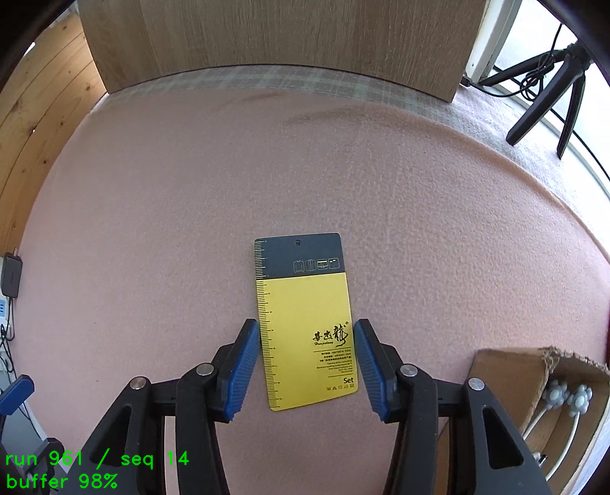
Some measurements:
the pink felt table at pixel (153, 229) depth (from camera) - 5.6 inches
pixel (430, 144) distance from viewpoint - 5.8 inches
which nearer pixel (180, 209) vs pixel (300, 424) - pixel (300, 424)
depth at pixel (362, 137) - 5.9 inches
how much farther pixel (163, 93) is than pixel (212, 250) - 2.2 inches
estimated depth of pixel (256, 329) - 4.4 inches
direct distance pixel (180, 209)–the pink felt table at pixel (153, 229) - 1.0 inches
